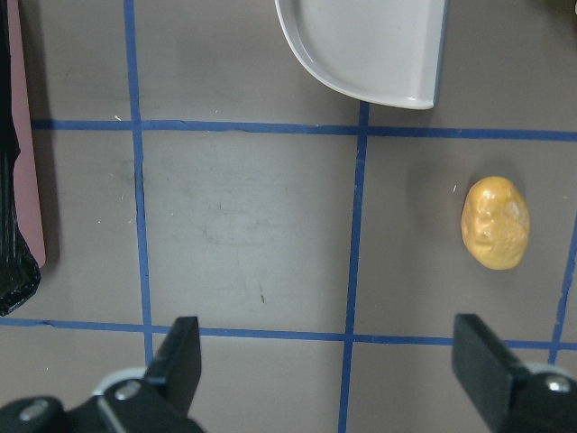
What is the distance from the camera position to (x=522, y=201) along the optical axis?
0.41 meters

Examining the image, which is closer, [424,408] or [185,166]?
[185,166]

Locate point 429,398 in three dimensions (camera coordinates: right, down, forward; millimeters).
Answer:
(162, 222, 510)

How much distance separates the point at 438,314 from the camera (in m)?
0.48

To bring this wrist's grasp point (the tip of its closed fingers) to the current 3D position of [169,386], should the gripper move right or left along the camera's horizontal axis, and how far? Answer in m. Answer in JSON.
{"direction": "left", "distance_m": 0.044}

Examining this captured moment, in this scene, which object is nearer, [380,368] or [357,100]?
[357,100]

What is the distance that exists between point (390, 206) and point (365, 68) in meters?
0.14

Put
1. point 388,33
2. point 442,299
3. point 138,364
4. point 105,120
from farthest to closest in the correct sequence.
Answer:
point 138,364, point 442,299, point 105,120, point 388,33

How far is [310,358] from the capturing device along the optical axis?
50.3cm

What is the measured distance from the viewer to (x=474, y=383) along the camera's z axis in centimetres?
12.7

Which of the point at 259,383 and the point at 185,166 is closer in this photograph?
the point at 185,166

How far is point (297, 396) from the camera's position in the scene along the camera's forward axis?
516 millimetres

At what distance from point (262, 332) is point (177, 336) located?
0.38m

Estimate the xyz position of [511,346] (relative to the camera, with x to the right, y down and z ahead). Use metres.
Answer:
(0.252, 0.154, 0.491)

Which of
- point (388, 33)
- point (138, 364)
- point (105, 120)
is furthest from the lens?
point (138, 364)

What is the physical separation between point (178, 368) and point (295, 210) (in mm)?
348

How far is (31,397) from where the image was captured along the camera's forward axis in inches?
20.81

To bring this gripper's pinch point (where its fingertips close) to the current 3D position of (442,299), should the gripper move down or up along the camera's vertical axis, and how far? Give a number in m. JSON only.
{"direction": "down", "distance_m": 0.057}

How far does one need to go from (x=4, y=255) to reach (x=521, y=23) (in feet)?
1.77

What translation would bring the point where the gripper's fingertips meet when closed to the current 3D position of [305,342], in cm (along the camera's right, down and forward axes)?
(0.0, 11.1, 33.9)

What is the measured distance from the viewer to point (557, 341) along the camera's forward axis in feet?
1.60

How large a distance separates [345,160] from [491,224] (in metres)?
0.16

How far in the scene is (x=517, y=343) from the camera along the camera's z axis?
0.49 meters

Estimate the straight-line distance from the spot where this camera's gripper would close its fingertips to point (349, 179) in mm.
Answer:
304

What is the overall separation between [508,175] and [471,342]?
0.37 m

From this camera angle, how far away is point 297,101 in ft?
1.42

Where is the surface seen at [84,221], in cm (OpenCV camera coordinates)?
(-23.6, 0.7, 47.1)
